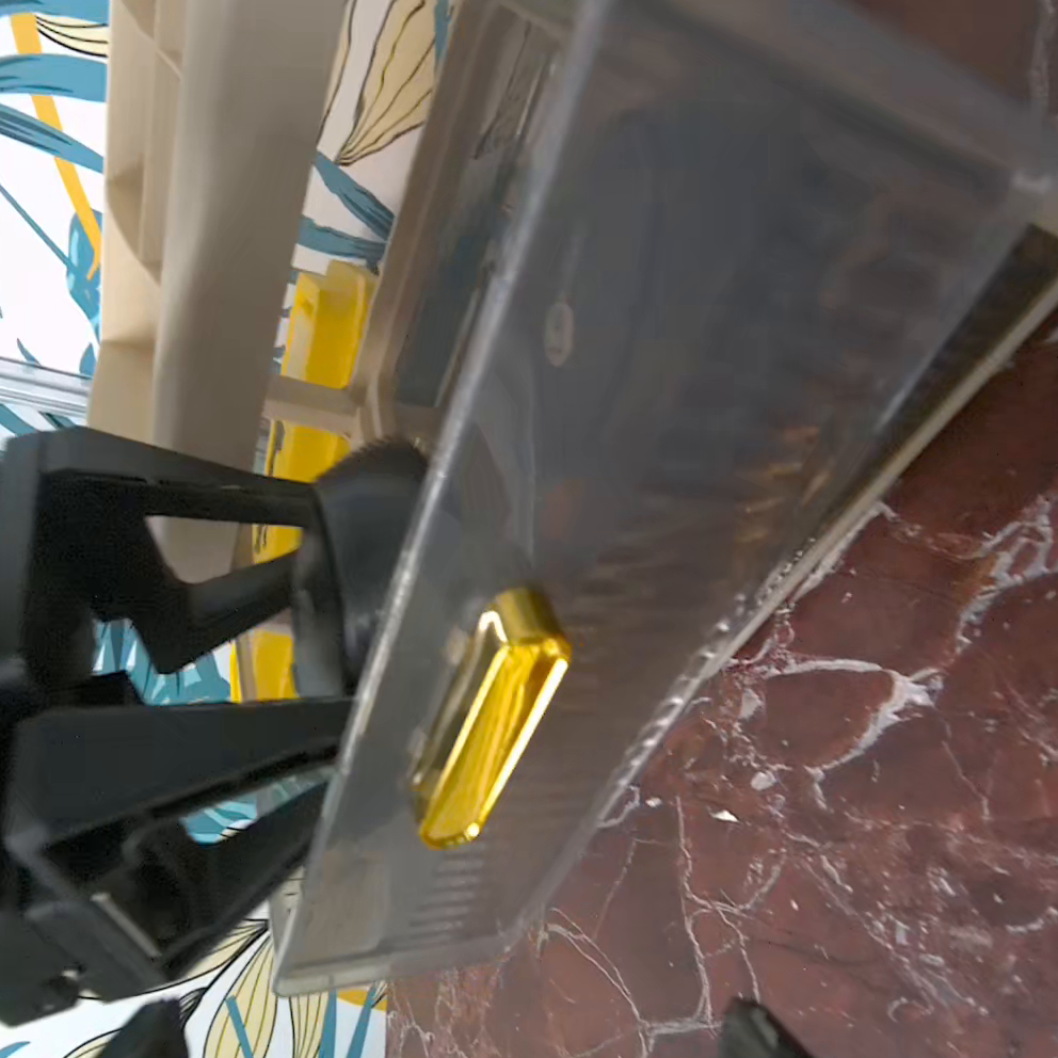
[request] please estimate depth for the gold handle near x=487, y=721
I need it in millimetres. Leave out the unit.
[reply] 112
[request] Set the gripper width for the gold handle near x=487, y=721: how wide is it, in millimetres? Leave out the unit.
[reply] 14
